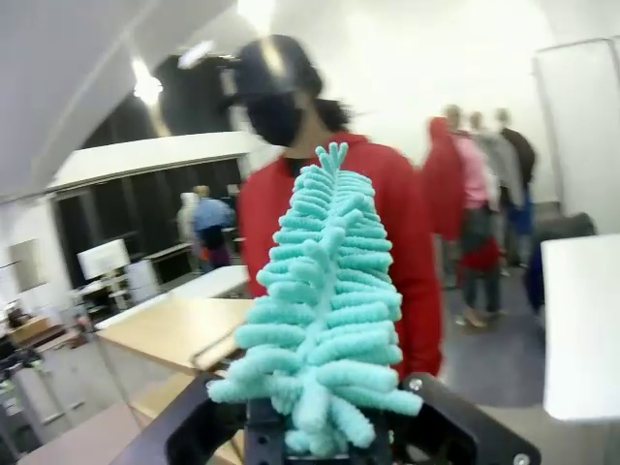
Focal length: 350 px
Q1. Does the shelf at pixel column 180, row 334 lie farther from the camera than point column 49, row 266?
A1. no

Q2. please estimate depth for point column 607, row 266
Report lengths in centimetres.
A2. 93.5

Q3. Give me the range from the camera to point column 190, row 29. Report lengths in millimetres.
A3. 1813

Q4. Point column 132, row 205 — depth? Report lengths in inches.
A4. 240.4

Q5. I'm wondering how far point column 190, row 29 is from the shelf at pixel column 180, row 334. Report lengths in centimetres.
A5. 205.3

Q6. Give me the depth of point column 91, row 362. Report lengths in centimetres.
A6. 351.7

